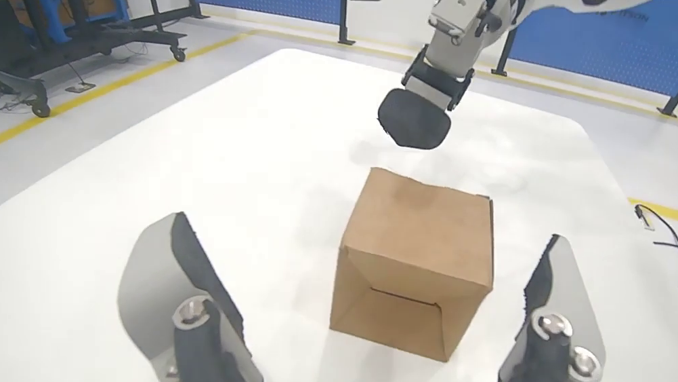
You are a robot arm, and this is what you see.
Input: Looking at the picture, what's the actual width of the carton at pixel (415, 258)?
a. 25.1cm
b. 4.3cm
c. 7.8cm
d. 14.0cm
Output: c
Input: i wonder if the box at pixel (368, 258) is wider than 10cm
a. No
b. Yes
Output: a
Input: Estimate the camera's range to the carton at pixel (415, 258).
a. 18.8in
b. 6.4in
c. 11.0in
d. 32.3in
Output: b
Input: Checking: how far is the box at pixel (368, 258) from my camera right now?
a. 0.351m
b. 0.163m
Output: b
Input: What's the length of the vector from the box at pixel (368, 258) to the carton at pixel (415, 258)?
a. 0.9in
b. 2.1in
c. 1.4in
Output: a
